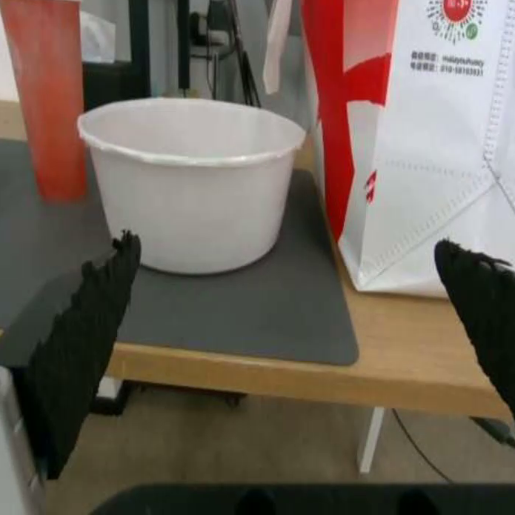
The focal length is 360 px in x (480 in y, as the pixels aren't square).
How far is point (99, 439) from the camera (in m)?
1.142
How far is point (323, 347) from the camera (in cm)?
28.6
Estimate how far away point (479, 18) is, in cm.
26.1
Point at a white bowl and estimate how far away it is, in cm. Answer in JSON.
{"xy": [193, 173], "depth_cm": 28.9}
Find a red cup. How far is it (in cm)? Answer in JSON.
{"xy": [41, 24], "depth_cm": 37.0}
